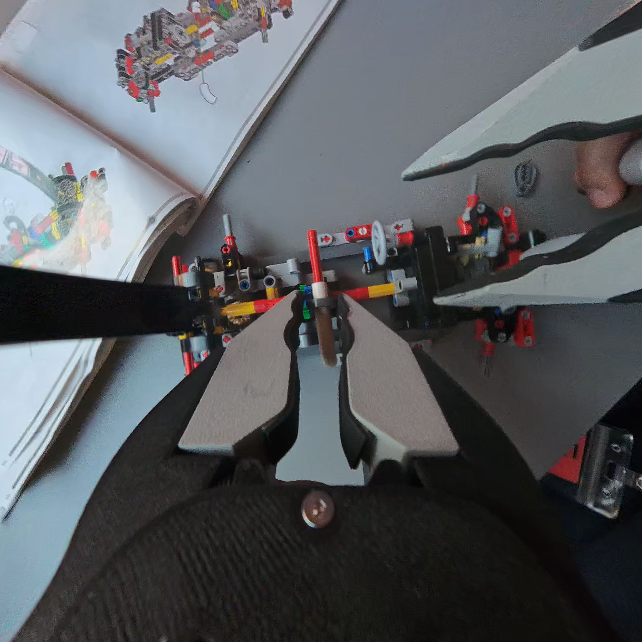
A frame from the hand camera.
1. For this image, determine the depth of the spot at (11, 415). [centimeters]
18.7 centimeters
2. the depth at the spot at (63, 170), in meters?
0.175 meters
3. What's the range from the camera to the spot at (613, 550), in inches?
8.2 inches
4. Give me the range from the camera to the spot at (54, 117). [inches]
6.9 inches
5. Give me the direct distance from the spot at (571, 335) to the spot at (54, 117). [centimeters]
37.9 centimeters
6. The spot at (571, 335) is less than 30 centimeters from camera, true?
yep
